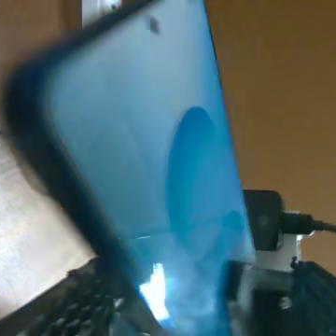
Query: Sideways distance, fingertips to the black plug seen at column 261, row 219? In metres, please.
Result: 0.037 m to the right
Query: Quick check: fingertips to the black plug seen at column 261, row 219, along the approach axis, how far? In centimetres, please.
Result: ~11.0 cm
